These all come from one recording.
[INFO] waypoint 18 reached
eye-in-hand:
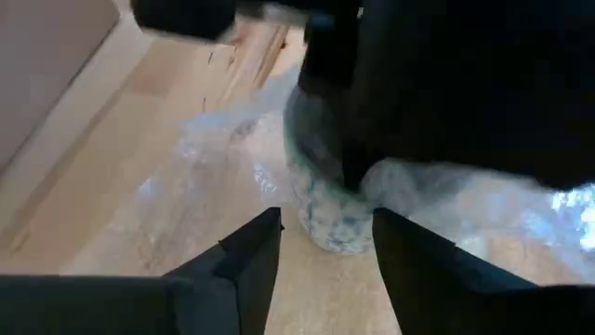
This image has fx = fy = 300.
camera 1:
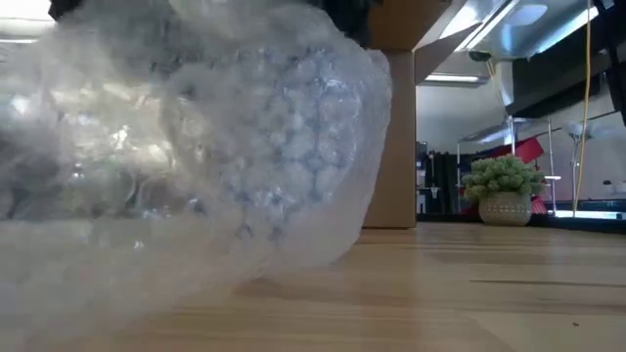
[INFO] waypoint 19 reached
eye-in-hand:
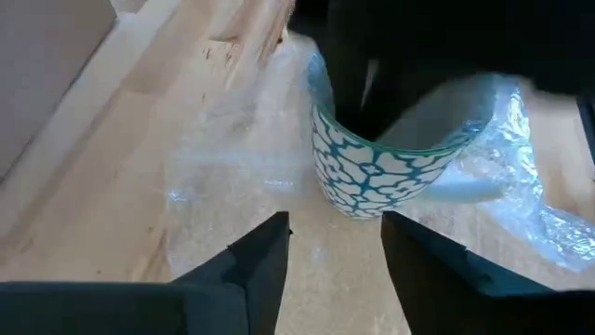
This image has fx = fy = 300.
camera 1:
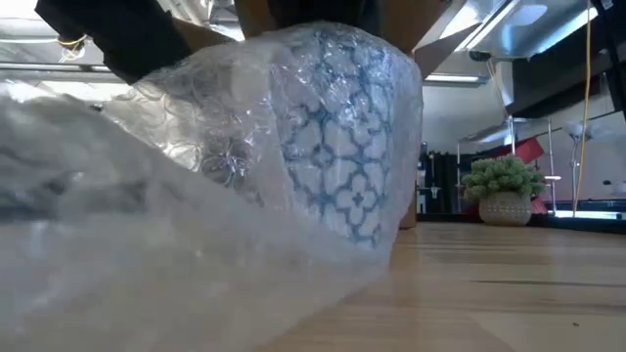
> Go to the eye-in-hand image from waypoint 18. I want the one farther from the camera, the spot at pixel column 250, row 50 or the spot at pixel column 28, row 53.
the spot at pixel column 250, row 50
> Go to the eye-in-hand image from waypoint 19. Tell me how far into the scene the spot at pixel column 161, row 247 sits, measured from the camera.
20cm
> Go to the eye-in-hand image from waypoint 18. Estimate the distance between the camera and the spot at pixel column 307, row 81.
11cm
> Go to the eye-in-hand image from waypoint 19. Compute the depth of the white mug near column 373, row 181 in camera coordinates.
14cm
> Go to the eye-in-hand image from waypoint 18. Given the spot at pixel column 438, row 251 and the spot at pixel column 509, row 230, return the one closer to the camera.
the spot at pixel column 438, row 251
